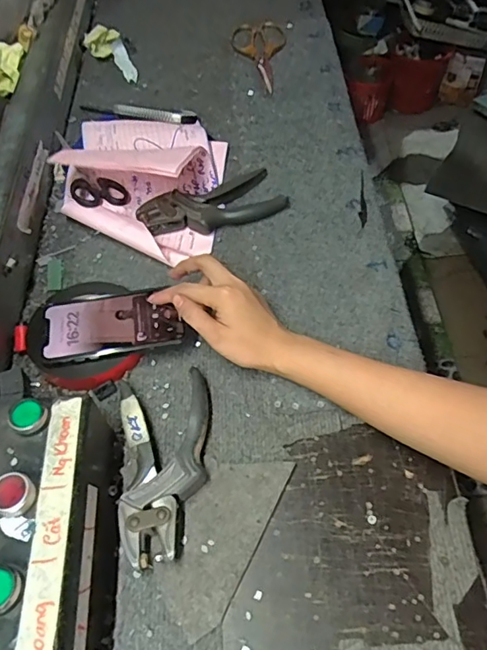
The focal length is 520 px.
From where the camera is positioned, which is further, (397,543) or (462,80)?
(462,80)

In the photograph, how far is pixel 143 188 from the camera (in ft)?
2.12

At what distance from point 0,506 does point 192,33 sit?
78.0cm

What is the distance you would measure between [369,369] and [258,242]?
0.22 metres

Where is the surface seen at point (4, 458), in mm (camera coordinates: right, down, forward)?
(-179, 100, 389)

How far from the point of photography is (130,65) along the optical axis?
31.18 inches

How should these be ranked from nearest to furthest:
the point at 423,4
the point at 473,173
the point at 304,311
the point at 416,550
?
the point at 416,550 < the point at 304,311 < the point at 473,173 < the point at 423,4

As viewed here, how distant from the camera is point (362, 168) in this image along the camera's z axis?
66.4 cm

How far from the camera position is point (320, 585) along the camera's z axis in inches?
16.08

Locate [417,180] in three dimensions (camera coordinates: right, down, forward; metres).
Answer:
(0.641, -0.532, 1.913)

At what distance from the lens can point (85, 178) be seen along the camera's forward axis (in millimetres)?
638

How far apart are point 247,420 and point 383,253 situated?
0.821ft

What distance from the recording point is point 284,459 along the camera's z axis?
45.9cm

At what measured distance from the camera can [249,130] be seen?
71.5 cm

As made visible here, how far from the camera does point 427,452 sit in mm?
435

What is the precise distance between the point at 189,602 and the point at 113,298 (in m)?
0.29

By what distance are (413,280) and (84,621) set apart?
1555mm

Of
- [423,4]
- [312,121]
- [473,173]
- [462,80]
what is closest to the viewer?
[312,121]

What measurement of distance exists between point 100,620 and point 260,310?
28.5 cm

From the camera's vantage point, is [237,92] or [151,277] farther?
[237,92]

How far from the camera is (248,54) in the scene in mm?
790

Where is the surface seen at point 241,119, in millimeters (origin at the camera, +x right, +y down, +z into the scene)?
(-2, -287, 727)
